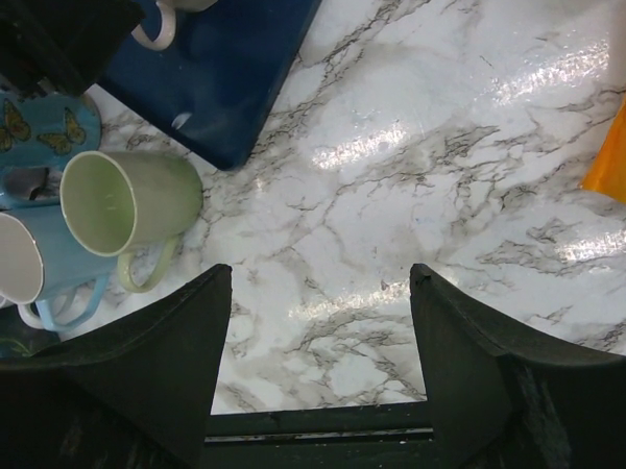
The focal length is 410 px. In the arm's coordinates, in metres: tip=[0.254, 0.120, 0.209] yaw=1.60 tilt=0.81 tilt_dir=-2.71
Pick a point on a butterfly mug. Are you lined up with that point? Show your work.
Butterfly mug: pixel (45, 130)
Going straight down, the gripper lands at: (422, 213)
Error right in the image ≈ -0.335 m
Error up in the image ≈ 0.073 m
Image right, in the arm's axes = (cos(yaw), sin(yaw)) = (cos(1.60), sin(1.60)) = (-0.029, 1.000)
Image up, in the arm's axes = (-sin(yaw), cos(yaw)) = (-1.000, -0.029)
Move = error right * image right + error up * image up = -0.335 * (-0.029, 1.000) + 0.073 * (-1.000, -0.029) = (-0.063, -0.337) m
Target = tip + move = (0.254, 0.120) + (-0.063, -0.337) = (0.191, -0.217) m
Length of the move = sqrt((-0.063)^2 + (-0.337)^2) = 0.343 m
Lined up (within 0.02 m)? 0.343 >= 0.02, so no
